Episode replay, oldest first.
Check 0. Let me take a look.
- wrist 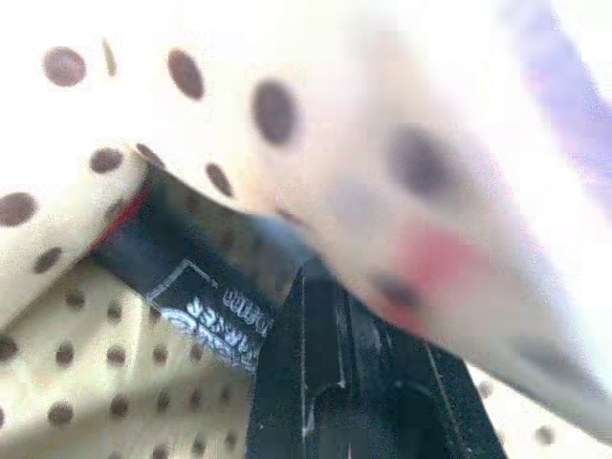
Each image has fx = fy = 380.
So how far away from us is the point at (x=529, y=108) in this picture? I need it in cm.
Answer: 5.4
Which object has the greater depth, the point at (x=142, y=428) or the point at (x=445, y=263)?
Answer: point at (x=142, y=428)
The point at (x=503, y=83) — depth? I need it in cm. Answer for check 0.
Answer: 5.4
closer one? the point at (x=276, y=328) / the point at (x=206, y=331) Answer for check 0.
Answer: point at (x=276, y=328)
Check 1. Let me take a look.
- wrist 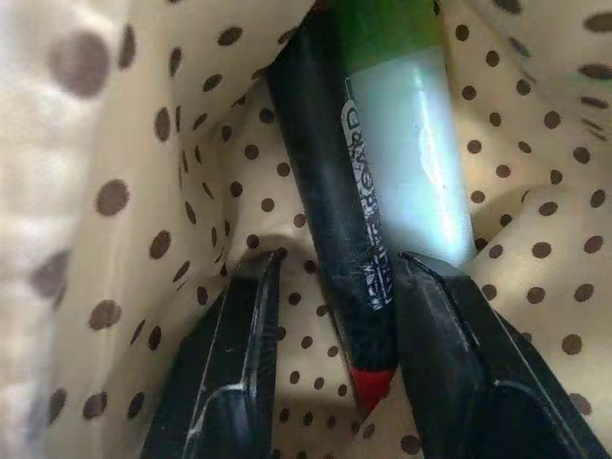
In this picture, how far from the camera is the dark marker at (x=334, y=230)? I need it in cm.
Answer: 9.3
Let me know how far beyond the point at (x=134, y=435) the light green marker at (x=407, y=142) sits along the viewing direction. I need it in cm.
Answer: 2.4
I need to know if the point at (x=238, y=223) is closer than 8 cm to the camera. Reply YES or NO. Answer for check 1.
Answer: NO
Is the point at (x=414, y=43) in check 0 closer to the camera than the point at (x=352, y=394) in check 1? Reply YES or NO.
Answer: YES
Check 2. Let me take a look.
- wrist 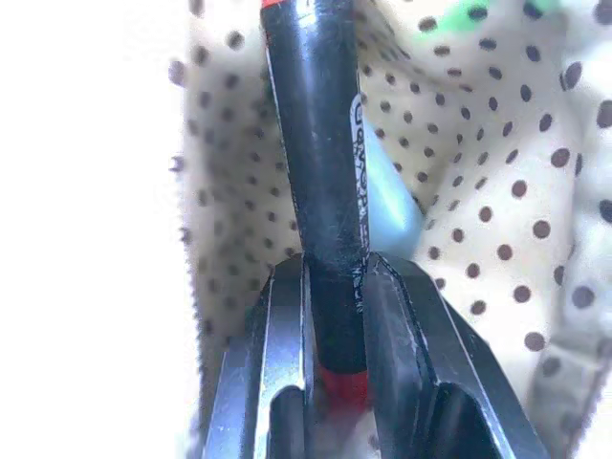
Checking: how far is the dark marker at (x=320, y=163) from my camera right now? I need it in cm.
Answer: 8.4
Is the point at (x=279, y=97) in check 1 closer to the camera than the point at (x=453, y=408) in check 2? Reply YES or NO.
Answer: NO
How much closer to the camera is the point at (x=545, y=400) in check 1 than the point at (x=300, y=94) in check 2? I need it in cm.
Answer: 2.2
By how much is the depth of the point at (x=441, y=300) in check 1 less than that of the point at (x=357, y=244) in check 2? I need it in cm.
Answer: 2.2
